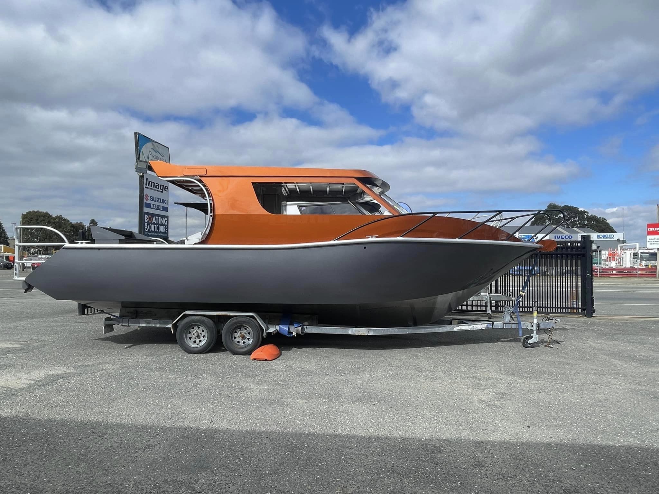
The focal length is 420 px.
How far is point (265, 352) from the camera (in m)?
5.254
